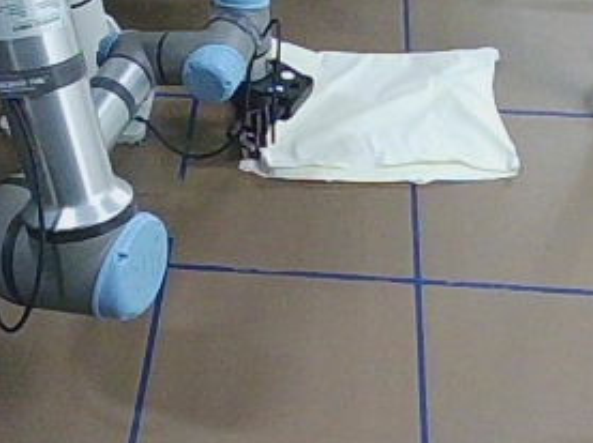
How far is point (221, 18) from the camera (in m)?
1.097
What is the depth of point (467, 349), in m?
1.164
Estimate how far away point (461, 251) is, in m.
1.273
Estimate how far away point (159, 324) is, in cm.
118.8
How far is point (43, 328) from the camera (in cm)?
118.6
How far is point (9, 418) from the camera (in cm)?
109.7
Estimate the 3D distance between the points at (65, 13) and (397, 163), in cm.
77.6
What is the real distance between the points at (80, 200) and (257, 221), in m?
0.549
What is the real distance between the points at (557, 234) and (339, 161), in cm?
38.3
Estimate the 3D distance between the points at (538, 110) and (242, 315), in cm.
70.5
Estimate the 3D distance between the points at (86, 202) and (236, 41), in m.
0.407
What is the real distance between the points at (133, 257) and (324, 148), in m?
0.670
